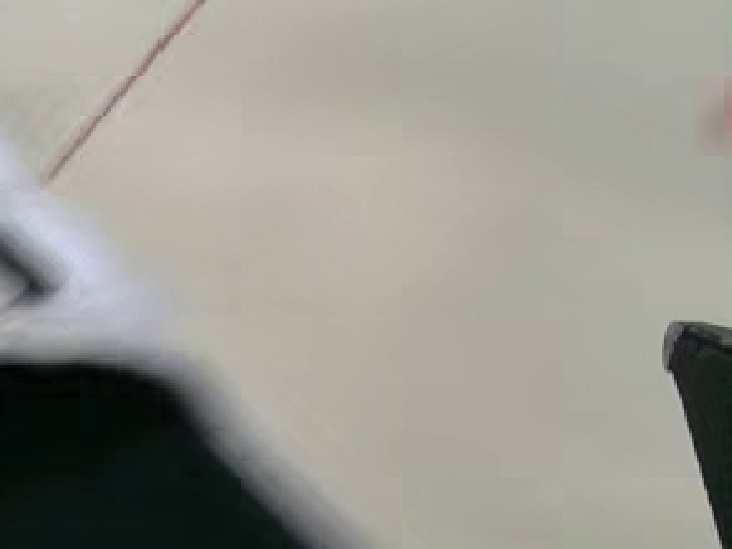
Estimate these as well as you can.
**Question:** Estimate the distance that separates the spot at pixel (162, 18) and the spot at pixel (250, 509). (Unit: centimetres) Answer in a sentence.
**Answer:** A straight line from the spot at pixel (162, 18) to the spot at pixel (250, 509) would be 16.8 centimeters long.

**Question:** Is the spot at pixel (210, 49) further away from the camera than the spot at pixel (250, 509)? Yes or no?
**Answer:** yes

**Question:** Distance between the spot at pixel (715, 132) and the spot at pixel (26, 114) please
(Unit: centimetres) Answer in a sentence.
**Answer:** In the real scene, the spot at pixel (715, 132) and the spot at pixel (26, 114) are separated by 18.2 centimeters, point to point.

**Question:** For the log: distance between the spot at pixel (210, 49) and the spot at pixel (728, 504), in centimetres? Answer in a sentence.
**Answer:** The spot at pixel (728, 504) lies at a distance from the spot at pixel (210, 49) of about 21.8 centimeters.

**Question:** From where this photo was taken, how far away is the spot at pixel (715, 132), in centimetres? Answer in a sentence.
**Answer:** The spot at pixel (715, 132) sits 22.8 centimeters from the camera.

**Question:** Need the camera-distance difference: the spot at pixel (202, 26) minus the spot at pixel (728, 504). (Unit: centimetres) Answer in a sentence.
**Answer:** The depth of the spot at pixel (202, 26) exceeds that of the spot at pixel (728, 504) by 19.0 centimeters.

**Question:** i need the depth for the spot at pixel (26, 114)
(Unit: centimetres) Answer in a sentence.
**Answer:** Looking through the camera, the spot at pixel (26, 114) is about 27.7 centimeters away.

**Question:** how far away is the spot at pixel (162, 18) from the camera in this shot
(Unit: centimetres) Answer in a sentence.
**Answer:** Looking through the camera, the spot at pixel (162, 18) is about 29.4 centimeters away.

